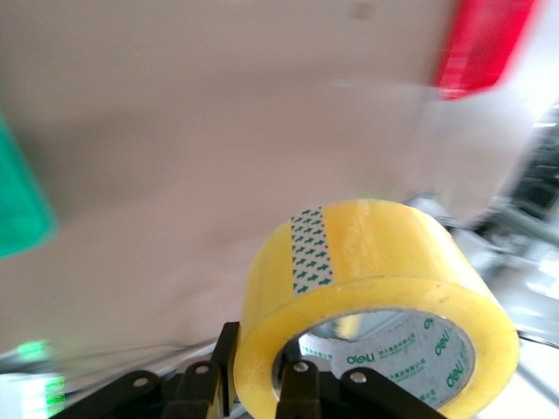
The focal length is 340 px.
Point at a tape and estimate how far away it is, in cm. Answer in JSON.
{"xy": [377, 262], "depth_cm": 11.0}
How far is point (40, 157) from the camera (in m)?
0.399
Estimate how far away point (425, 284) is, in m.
0.105
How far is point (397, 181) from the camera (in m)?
0.897
